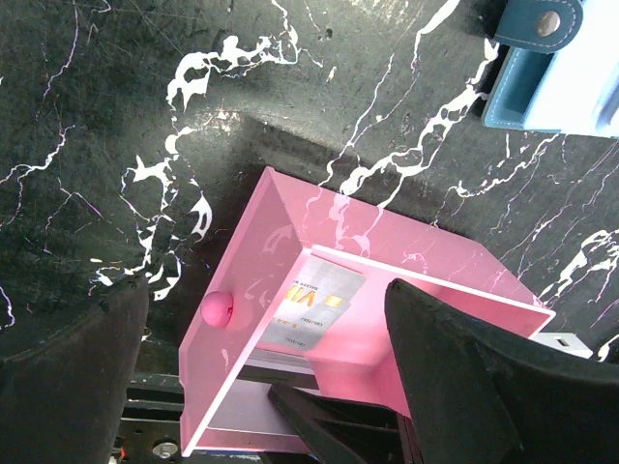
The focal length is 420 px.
### The card holder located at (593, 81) left of the gripper?
No.

### Can you confirm the jaws are lined up with the pink tray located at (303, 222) to within 5 cm?
Yes.

### How far does the hand have to reach forward to get level with the card holder? Use centimeters.
12.1

### For this image, determine the depth of the pink tray. Use centimeters.
18.4

